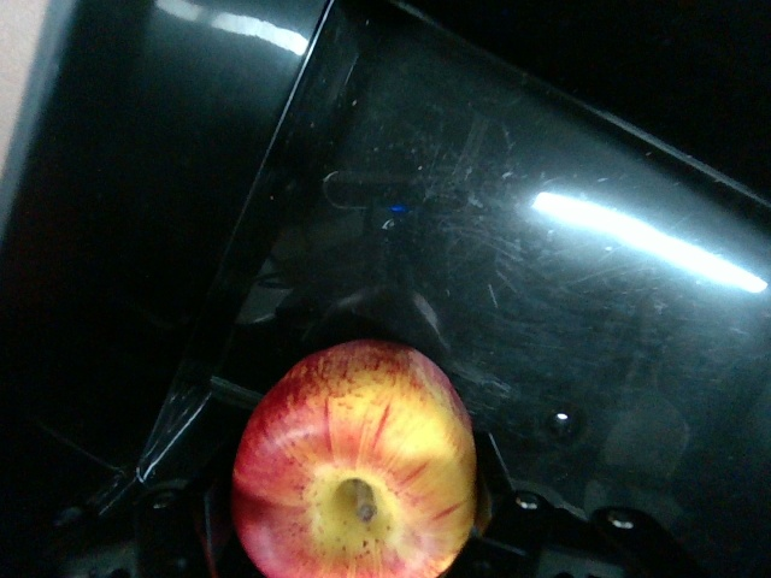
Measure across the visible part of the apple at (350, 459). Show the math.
True span ≈ 6.5 cm
Edge pixels: (236, 459), (475, 459)
Span in the image = 475 − 236 = 239 px
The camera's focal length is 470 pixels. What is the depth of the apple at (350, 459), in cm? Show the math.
Distance = focal length × true span ÷ span in the image = 470 × 6.5 ÷ 239 = 12.8 cm
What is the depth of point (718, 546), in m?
0.197
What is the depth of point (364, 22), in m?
0.159
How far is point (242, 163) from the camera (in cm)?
15.4
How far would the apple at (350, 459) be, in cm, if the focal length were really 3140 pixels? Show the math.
Distance = focal length × true span ÷ span in the image = 3140 × 6.5 ÷ 239 = 85.4 cm
